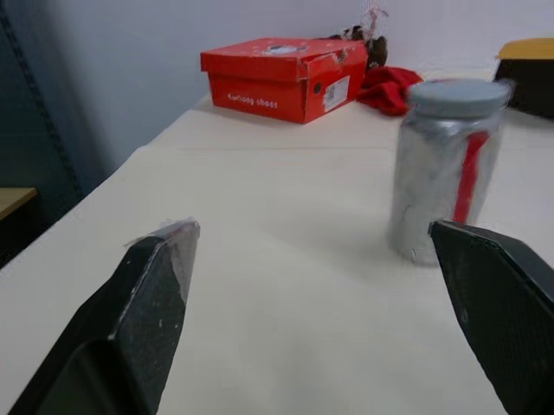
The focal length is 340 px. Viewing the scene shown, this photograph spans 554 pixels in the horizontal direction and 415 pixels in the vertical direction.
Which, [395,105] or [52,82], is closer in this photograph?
[395,105]

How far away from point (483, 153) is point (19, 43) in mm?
961

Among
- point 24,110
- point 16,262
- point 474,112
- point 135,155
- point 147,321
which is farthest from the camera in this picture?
point 24,110

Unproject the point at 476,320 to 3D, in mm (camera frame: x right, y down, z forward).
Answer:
(47, 26, 78)

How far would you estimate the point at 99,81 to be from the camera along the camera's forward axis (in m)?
0.929

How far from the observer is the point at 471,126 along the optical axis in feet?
0.622

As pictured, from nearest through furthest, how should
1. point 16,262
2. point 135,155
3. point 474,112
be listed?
point 474,112 < point 16,262 < point 135,155

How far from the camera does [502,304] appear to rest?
0.226ft

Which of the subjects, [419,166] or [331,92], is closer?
[419,166]

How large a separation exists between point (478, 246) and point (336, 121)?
443 millimetres

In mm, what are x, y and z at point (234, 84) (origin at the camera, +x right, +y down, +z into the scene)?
(-66, -199, 543)

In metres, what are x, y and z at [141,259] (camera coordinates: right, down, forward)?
(-0.027, 0.010, 0.070)

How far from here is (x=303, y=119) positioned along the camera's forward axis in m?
0.486

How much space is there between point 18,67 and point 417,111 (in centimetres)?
92.8

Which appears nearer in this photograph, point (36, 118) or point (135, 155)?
point (135, 155)

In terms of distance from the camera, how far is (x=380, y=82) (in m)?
0.560

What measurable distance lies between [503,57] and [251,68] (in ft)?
1.221

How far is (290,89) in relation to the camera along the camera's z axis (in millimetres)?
477

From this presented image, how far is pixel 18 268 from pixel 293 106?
1.217ft

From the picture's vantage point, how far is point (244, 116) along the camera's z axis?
1.775 ft

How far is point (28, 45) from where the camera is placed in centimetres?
77.9

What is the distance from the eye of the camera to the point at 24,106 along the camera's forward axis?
0.824 m

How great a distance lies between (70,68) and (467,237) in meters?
1.059
